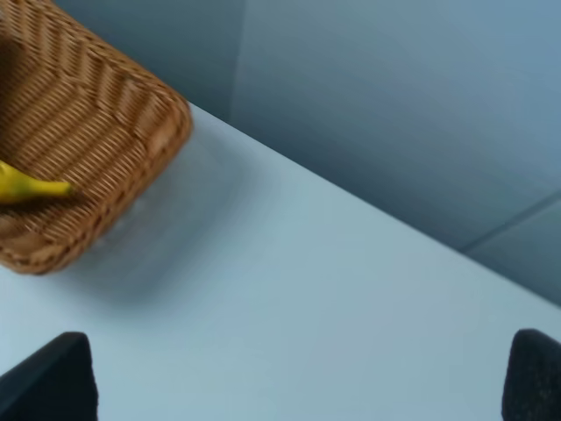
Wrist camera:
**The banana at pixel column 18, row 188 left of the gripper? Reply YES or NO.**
YES

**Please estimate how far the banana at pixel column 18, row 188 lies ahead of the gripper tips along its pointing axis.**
about 0.345 meters

